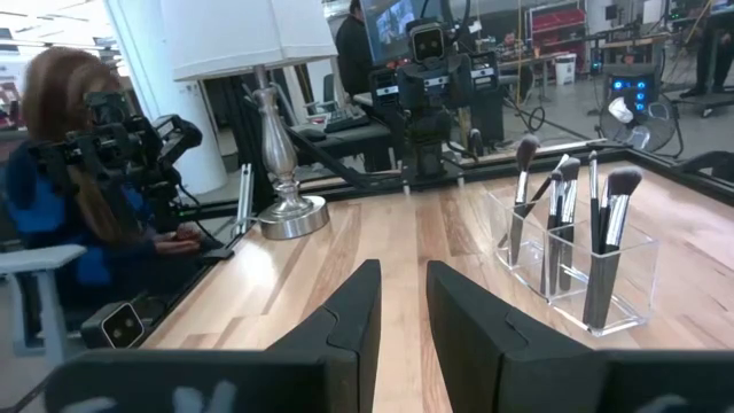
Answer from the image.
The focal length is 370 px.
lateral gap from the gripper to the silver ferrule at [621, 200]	right: 20 centimeters
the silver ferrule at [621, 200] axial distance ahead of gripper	20 centimeters
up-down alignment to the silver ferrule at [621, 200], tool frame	down: 5 centimeters
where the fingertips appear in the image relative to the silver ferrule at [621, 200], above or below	below
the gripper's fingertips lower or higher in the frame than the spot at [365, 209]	lower
